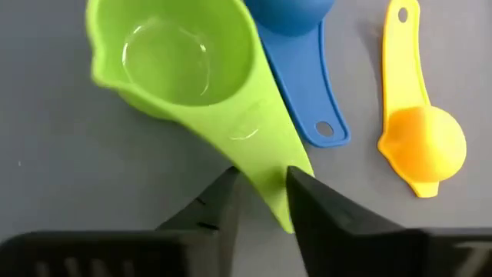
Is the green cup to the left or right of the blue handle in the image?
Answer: left
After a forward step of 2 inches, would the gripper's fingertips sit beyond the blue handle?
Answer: nope
